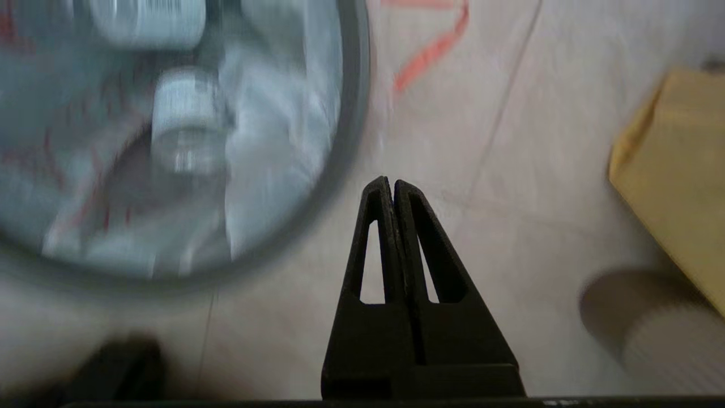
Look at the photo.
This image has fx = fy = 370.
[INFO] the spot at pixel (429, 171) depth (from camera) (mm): 481
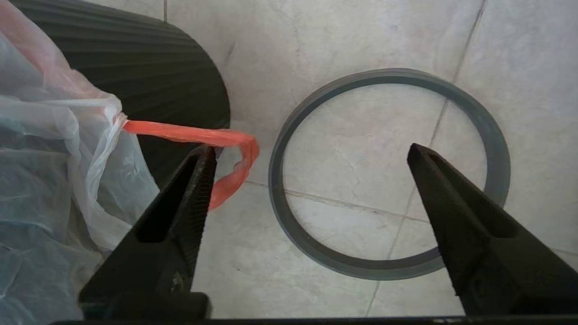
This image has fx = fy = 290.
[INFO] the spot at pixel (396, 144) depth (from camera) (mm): 326
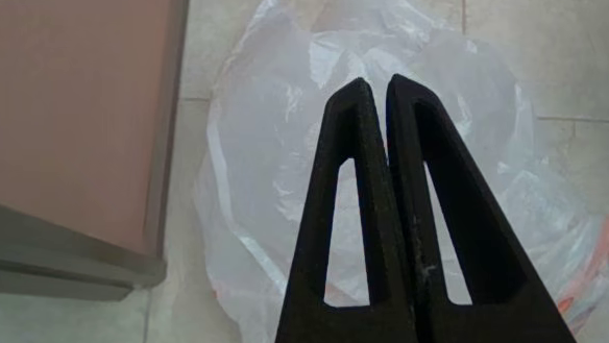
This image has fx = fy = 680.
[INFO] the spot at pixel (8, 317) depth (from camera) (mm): 664
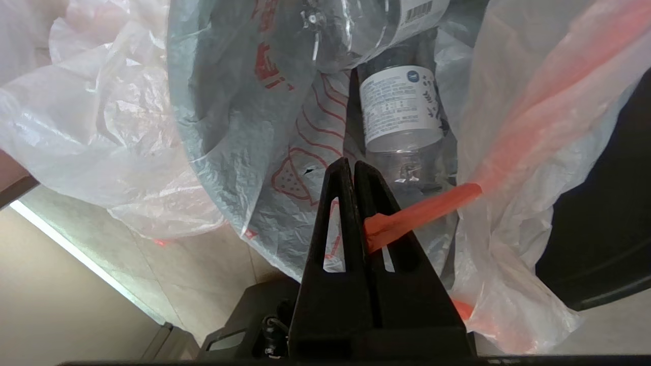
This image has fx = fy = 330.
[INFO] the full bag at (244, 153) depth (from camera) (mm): 192
